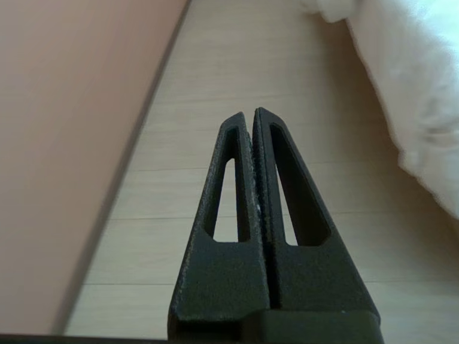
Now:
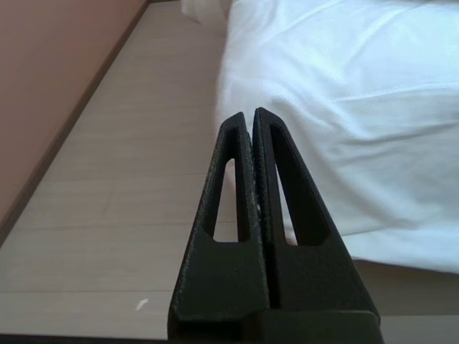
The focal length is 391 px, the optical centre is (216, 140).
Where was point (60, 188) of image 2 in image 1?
[148, 178]
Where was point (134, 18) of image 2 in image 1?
[183, 9]
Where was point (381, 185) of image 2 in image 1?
out of view
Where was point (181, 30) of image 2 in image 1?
[234, 22]
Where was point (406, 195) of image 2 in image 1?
out of view
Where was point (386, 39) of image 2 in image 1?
out of view
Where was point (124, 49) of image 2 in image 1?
[180, 40]
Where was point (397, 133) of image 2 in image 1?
out of view
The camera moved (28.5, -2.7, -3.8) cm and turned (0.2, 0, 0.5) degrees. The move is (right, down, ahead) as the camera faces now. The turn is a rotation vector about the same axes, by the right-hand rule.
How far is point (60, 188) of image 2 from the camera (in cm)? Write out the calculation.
In image 1: (148, 178)
Lens distortion: small
With the camera's turn undone = (148, 178) rotated by (-0.2, 0, -0.5) degrees = (148, 180)
Disparity in x = 148 - 60 = 88 px
Pixels from centre = 148 - 216 = -68 px
Depth = (focal length * move right - pixels from centre * move ahead) / disparity = (391 * 28.5 - (-68) * (-3.8)) / 88 = (11143.5 - 258.4) / 88 = 10885.1 / 88 = 123.7 cm
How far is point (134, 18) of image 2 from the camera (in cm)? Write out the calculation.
In image 1: (183, 9)
Lens distortion: small
With the camera's turn undone = (183, 9) rotated by (-0.2, 0, -0.5) degrees = (182, 11)
Disparity in x = 182 - 134 = 48 px
Pixels from centre = 182 - 216 = -34 px
Depth = (focal length * move right - pixels from centre * move ahead) / disparity = (391 * 28.5 - (-34) * (-3.8)) / 48 = (11143.5 - 129.2) / 48 = 11014.3 / 48 = 229.5 cm
